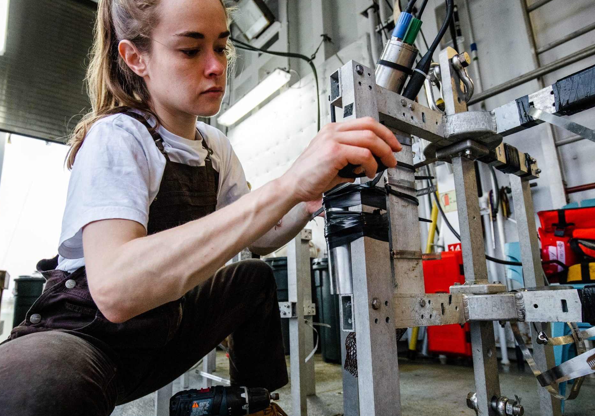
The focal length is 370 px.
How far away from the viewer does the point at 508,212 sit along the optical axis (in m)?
2.47

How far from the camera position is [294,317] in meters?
1.55

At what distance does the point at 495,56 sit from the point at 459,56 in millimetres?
2205

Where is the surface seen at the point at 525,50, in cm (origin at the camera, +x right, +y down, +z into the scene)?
(152, -105, 262)

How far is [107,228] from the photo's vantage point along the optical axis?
0.53m

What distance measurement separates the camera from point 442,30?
3.02 feet

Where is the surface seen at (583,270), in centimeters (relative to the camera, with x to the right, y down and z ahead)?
(111, 25, 152)

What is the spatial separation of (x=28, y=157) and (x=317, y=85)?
14.3ft

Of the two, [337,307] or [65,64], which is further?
[65,64]

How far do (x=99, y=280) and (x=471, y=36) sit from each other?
3111 mm

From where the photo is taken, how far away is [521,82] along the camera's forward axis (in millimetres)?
2432

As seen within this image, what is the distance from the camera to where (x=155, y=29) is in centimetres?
76

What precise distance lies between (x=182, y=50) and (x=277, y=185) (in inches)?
16.5

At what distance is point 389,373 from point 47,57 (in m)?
4.15

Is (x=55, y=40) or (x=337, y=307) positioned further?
(x=55, y=40)

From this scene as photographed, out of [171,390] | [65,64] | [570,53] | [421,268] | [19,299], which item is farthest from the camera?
[65,64]

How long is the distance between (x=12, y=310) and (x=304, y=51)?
6.14 meters

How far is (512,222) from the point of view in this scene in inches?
96.9

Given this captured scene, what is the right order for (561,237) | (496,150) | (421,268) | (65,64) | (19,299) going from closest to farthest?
1. (421,268)
2. (496,150)
3. (561,237)
4. (19,299)
5. (65,64)

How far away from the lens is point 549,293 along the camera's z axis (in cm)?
65

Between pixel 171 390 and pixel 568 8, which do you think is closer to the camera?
pixel 171 390

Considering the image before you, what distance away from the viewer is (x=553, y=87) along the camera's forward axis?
76cm

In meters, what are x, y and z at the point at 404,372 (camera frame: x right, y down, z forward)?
(0.63, 0.98, 2.23)
